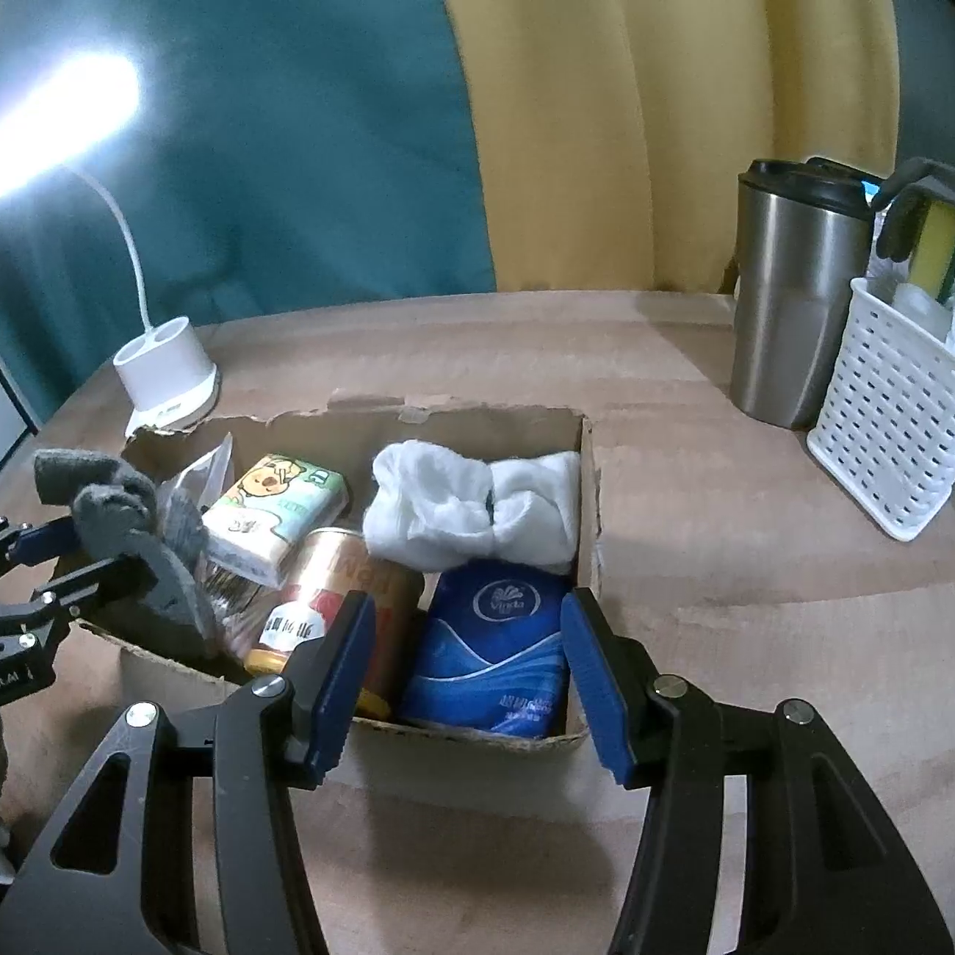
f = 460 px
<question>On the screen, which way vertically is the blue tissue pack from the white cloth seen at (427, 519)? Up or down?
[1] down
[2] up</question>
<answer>1</answer>
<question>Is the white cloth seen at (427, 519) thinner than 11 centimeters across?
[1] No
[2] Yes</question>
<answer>2</answer>
